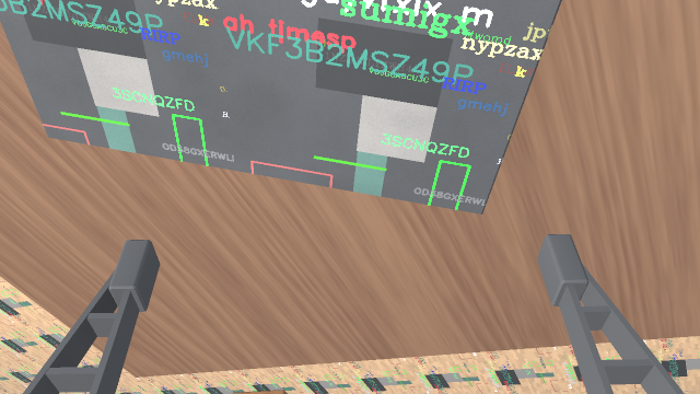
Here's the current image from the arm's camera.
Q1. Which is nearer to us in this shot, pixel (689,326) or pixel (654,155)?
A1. pixel (654,155)

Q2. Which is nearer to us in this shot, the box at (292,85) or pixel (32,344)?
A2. the box at (292,85)

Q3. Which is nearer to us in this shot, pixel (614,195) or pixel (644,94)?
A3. pixel (644,94)

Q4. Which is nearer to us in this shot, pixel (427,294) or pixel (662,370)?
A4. pixel (662,370)

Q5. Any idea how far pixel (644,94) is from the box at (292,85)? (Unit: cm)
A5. ~14.3 centimeters

